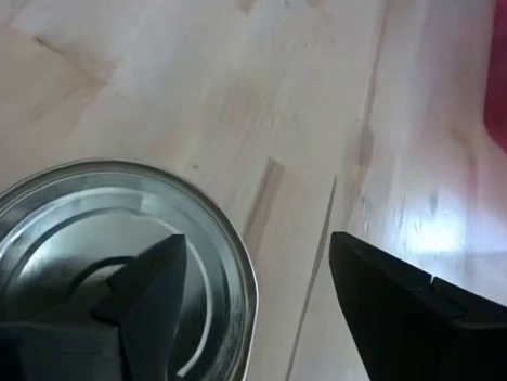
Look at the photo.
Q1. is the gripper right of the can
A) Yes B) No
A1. A

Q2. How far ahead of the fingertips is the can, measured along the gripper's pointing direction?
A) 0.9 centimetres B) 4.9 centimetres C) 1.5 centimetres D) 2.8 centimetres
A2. D

